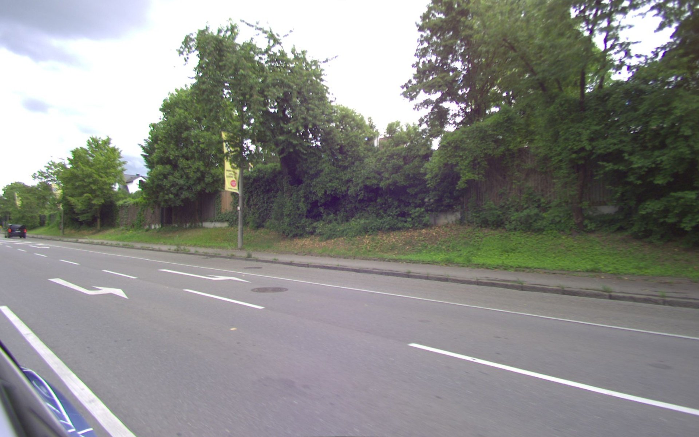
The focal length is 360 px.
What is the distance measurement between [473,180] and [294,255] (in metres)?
8.88

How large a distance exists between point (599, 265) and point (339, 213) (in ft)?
41.8

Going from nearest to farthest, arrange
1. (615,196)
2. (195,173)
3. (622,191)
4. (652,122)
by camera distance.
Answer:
(652,122) < (622,191) < (615,196) < (195,173)

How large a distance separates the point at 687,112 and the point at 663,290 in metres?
4.56

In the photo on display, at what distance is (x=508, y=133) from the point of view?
14344 millimetres

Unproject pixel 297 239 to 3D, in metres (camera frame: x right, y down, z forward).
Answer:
(-2.69, 1.22, 21.02)

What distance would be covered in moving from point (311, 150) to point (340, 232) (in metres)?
4.63

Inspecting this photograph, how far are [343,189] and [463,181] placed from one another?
286 inches

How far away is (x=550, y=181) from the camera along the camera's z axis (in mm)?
14190

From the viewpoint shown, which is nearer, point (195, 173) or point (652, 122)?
point (652, 122)

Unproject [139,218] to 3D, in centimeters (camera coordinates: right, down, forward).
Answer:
(-2180, 16, 3876)

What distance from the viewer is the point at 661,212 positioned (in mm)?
10903

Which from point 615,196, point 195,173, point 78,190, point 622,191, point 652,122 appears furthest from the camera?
point 78,190

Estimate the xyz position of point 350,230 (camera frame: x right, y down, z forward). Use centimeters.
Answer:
(34, 69, 1916)

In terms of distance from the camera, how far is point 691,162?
9473mm

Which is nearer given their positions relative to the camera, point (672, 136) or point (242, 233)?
point (672, 136)

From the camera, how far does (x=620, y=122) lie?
34.9ft

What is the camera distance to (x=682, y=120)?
948 centimetres

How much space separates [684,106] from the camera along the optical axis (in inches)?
346

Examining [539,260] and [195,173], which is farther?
[195,173]

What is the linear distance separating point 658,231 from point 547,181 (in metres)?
3.92

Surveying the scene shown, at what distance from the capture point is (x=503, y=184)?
1528 centimetres

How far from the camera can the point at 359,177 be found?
19394mm
